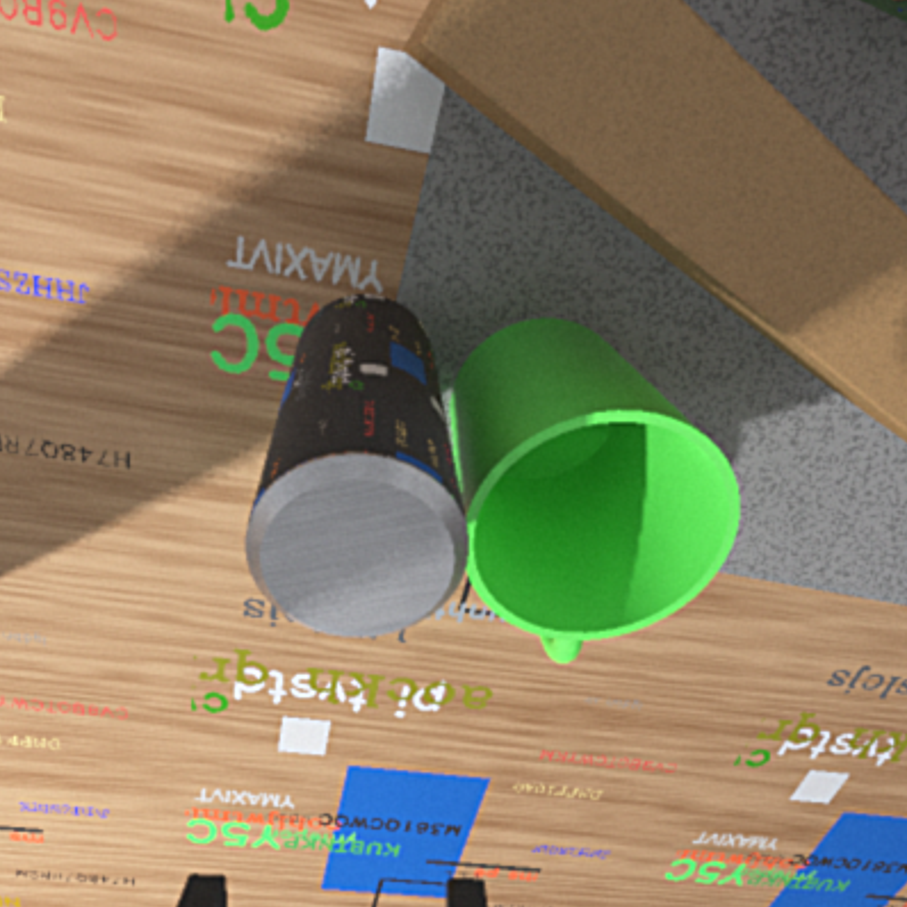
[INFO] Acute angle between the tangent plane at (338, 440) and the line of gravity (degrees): 0°
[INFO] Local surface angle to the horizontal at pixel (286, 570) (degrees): 0°
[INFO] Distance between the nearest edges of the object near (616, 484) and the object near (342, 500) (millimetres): 6mm
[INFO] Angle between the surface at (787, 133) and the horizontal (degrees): 0°
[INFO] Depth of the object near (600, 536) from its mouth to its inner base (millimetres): 92mm
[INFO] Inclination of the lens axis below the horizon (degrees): 61°
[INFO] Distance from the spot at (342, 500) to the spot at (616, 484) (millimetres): 156mm
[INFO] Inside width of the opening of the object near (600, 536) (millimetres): 75mm
